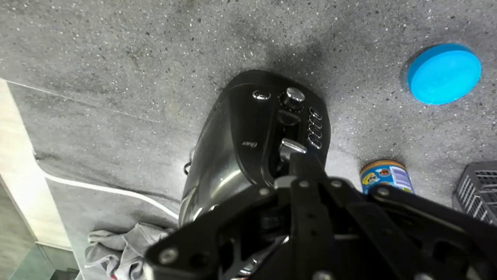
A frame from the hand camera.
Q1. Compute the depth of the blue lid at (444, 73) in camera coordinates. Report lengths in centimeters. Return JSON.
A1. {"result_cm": 33.4}

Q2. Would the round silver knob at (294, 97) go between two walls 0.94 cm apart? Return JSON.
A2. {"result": false}

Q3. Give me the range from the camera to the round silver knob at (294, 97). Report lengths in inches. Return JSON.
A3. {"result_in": 12.5}

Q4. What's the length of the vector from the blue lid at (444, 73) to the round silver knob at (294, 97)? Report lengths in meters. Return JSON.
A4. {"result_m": 0.182}

